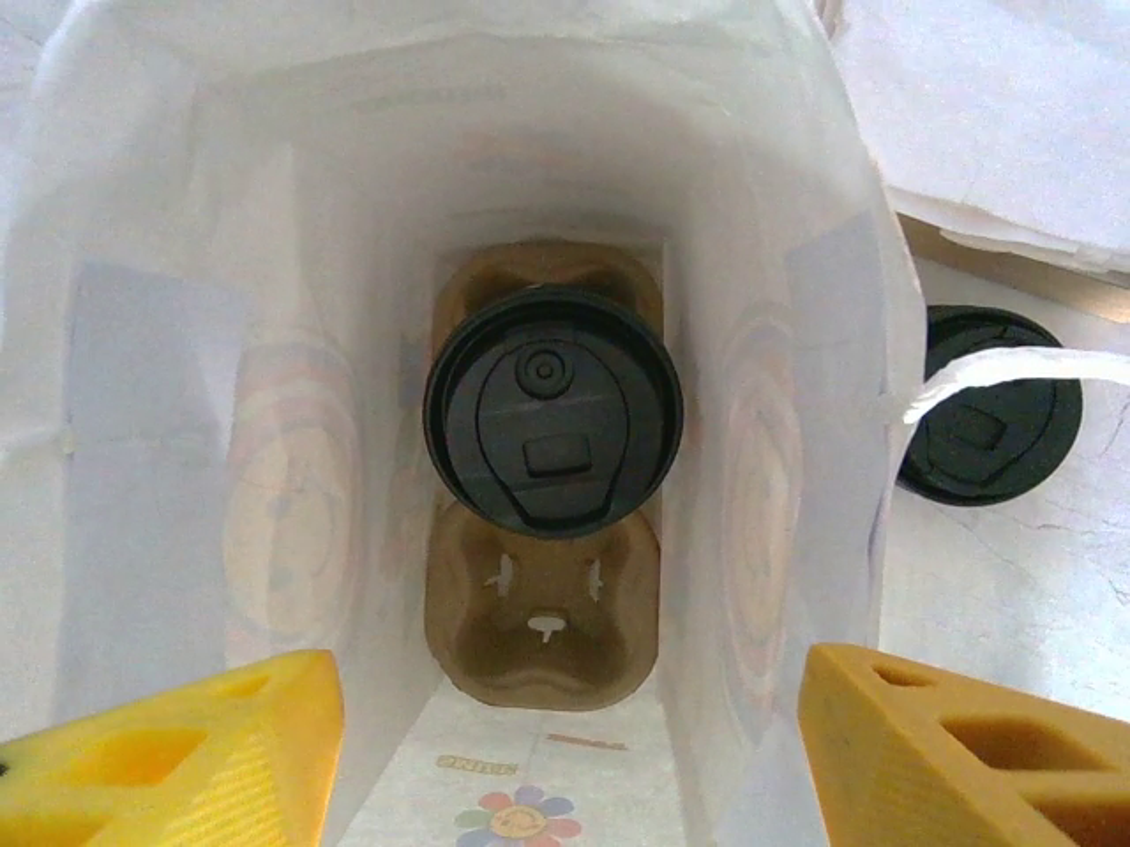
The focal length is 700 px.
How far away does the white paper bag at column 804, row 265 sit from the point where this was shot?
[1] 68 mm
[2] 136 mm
2
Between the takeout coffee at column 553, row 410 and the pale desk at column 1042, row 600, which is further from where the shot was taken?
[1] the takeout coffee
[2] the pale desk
2
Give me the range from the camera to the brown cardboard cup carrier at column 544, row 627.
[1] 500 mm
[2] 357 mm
2
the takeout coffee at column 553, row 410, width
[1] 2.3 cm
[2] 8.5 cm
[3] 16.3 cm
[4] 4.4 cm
2
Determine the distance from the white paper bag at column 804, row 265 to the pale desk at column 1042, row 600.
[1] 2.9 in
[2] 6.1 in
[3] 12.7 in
3
